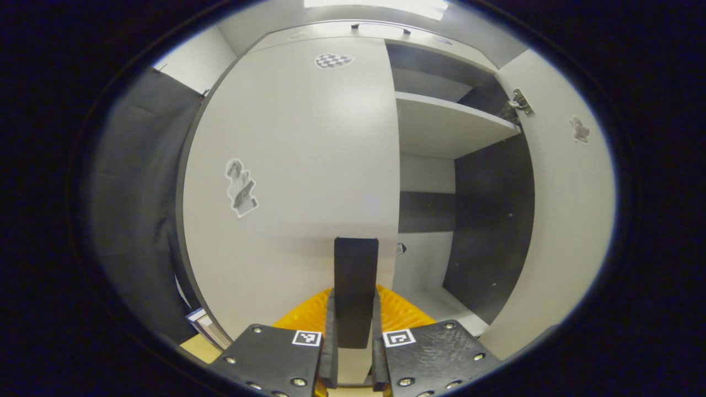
**Question:** I'd like the distance from the camera to the point at x=276, y=167. No need to be exact. Write numbers in words.
**Answer:** Fifteen centimetres

**Question:** How far is the point at x=295, y=213 from where the picture was taken? No need to be exact. Write numbers in words.
**Answer:** Fifteen centimetres

**Question:** Please report the distance between the lens and the point at x=297, y=112. No need to be exact. Write numbers in words.
**Answer:** Fifteen centimetres

**Question:** Which object, the point at x=241, y=198 or the point at x=469, y=143, has more distance to the camera?
**Answer:** The point at x=469, y=143

